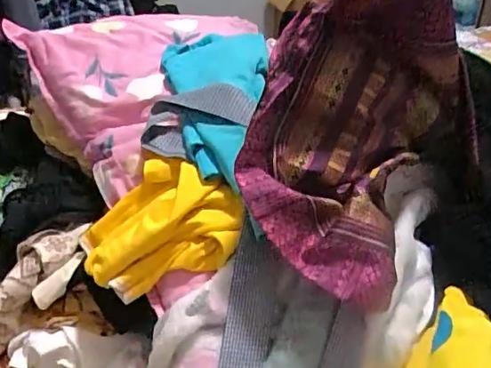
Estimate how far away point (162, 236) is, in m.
0.571
